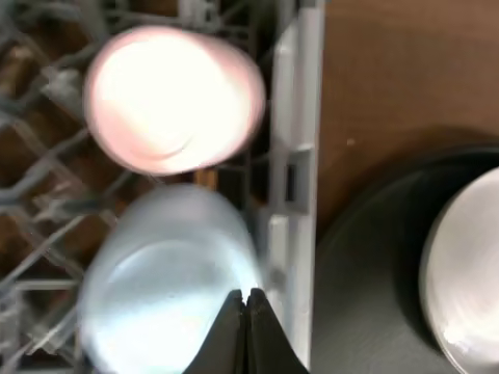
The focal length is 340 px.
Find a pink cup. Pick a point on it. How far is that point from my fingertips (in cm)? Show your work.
Where the fingertips would meet: pixel (245, 307), depth: about 9.5 cm
Pink cup: pixel (174, 99), depth: about 12.9 cm
Ahead = object depth - fingertip depth = 12.9 - 9.5 = 3.4 cm
Right of the fingertips: about -2.8 cm
Down from the fingertips: about -6.8 cm
Total distance = sqrt(ahead^2 + right^2 + down^2) = sqrt(3.4^2 + (-2.8)^2 + (-6.8)^2) = 8.1 cm
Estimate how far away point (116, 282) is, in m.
0.113
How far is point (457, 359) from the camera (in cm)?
26.3
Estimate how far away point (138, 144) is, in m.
0.134
